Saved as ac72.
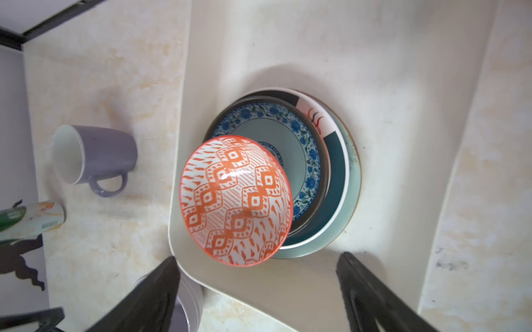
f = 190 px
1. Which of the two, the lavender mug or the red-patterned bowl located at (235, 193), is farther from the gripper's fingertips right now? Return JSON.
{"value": "lavender mug"}
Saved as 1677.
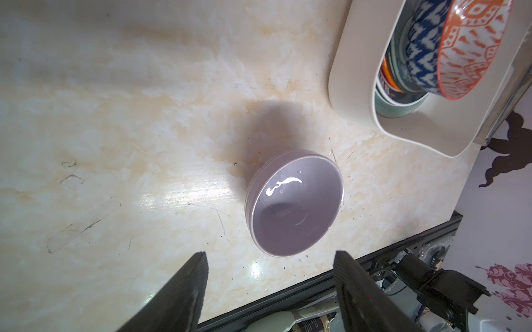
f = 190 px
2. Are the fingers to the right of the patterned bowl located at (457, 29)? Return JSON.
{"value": false}
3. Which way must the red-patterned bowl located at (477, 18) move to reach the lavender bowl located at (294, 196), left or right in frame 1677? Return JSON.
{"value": "left"}
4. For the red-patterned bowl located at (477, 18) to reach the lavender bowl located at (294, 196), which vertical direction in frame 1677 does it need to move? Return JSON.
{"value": "down"}
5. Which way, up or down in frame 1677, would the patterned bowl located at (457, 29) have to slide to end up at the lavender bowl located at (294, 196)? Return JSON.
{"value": "down"}
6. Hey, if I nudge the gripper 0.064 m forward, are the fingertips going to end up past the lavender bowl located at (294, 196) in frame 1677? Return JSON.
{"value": false}
